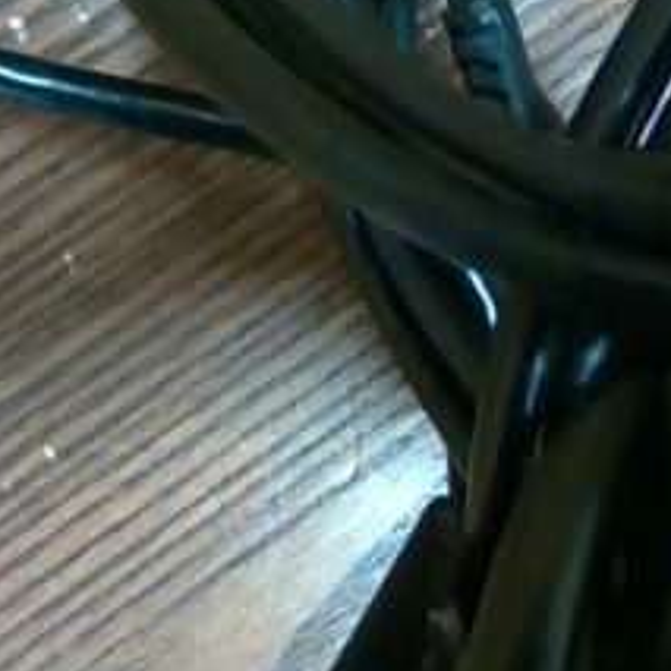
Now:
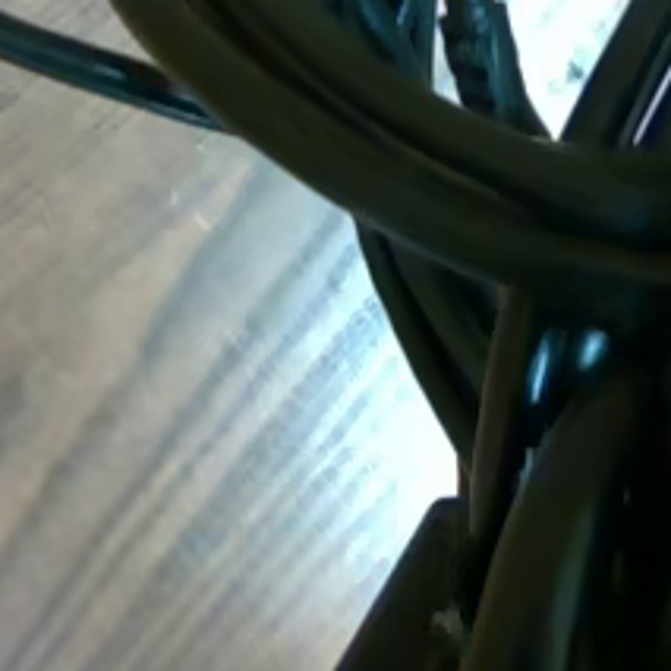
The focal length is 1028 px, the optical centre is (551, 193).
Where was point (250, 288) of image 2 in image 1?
hidden
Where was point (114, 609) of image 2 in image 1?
out of view
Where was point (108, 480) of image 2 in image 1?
out of view
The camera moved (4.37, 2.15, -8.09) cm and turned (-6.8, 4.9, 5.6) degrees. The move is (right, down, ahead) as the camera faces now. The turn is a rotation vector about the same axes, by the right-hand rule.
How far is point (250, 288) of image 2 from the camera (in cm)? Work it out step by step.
Same point in image 1: hidden, so can't triangulate
Estimated depth ≈ 22.6 cm
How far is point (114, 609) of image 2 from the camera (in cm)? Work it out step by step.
Same point in image 1: out of view, so can't triangulate
Estimated depth ≈ 23.8 cm
